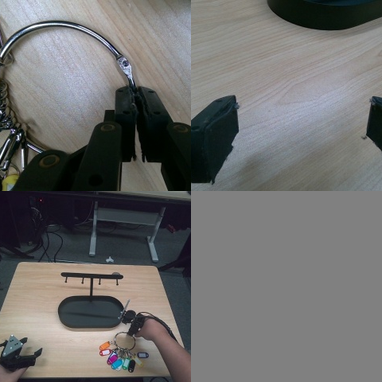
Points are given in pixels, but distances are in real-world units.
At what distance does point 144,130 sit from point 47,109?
65 millimetres

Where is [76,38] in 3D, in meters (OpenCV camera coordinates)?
(-0.011, -0.032, 0.101)

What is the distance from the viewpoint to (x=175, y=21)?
8.8 centimetres

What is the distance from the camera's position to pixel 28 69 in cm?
11.1

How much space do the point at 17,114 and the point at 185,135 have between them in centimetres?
10.3

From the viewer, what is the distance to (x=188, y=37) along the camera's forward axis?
90 millimetres

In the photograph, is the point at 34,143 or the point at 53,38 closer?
the point at 53,38

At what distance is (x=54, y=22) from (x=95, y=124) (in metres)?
0.07

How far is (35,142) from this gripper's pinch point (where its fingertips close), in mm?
72

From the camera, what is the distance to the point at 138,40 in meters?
0.10

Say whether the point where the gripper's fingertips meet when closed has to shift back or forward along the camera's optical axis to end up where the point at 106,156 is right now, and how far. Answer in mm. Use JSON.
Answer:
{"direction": "back", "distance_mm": 53}

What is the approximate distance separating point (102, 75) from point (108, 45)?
0.02m

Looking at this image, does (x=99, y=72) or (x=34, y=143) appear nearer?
(x=99, y=72)

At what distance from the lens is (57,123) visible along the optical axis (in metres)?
0.12

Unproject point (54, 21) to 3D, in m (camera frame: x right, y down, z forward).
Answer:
(-0.022, -0.041, 0.098)

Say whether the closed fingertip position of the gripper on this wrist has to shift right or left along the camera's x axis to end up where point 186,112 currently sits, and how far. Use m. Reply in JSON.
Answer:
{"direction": "right", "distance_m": 0.032}

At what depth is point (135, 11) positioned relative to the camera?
91mm

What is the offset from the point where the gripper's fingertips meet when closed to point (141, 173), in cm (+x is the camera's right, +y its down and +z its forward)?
(0.8, 5.0, 1.0)

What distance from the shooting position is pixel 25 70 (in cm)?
11.2

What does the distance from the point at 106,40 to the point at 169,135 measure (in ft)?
0.20

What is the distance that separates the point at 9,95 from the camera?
11.8 cm

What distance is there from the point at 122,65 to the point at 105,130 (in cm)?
4.4

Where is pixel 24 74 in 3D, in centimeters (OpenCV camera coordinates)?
(-4.3, -1.3, 11.3)

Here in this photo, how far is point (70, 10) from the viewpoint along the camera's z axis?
9.8cm
